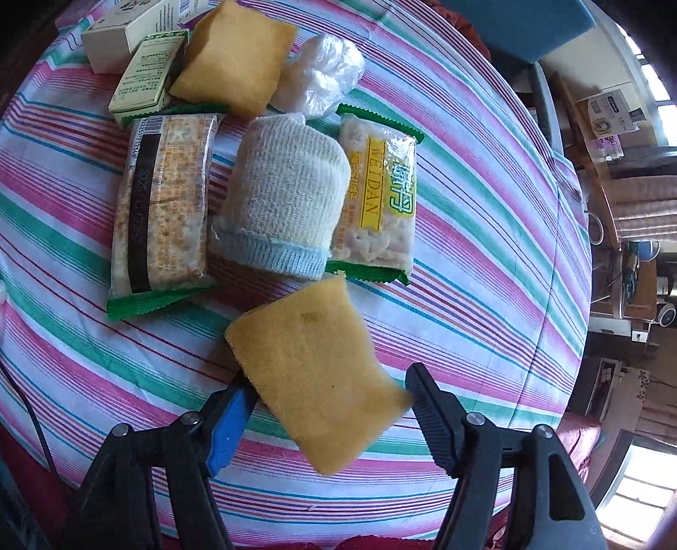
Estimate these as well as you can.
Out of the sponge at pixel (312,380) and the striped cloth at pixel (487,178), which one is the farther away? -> Comparing the sponge at pixel (312,380) with the striped cloth at pixel (487,178), the object at greater depth is the striped cloth.
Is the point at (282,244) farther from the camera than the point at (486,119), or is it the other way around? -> Looking at the point at (282,244) and the point at (486,119), the one further back is the point at (486,119).
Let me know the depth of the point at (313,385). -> The camera is separated from the point at (313,385) by 0.098 meters.
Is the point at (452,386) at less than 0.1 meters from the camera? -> No
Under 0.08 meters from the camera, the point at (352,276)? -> No
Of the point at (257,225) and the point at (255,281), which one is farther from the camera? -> Depth comparison of the point at (255,281) and the point at (257,225): the farther is the point at (255,281).
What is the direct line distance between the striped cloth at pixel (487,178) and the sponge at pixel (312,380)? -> A string stretched from the striped cloth at pixel (487,178) to the sponge at pixel (312,380) would measure 0.229 meters.
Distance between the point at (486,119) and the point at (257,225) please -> The point at (257,225) lies at a distance from the point at (486,119) of about 0.273 meters.
